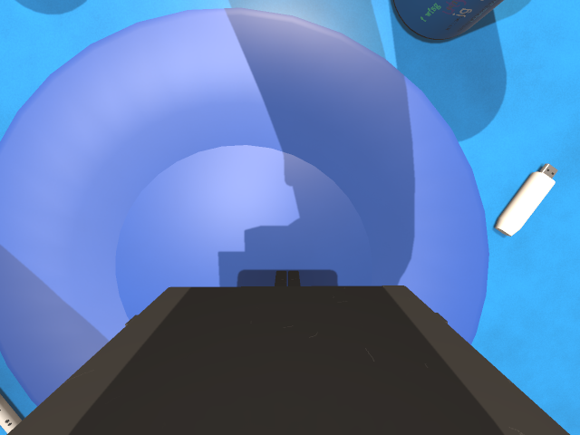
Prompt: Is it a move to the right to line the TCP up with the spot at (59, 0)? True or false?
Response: False

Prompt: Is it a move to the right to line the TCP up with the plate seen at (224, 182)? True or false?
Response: False

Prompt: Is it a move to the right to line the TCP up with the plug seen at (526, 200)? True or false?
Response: True

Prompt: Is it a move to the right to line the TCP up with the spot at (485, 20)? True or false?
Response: True

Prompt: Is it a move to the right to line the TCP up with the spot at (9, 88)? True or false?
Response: False

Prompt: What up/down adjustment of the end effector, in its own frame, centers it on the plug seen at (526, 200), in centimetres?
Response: Up 4.4cm

